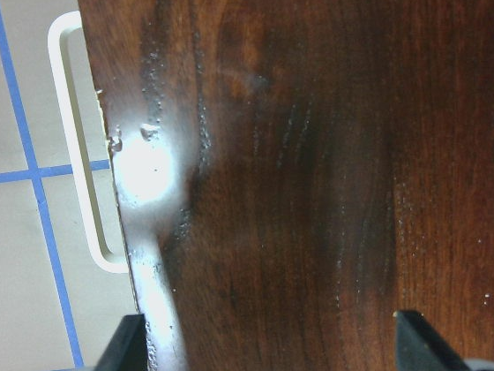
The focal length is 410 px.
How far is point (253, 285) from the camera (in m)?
0.227
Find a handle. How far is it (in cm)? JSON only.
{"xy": [66, 23], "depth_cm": 24.2}
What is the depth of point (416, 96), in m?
0.205
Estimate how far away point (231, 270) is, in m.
0.226
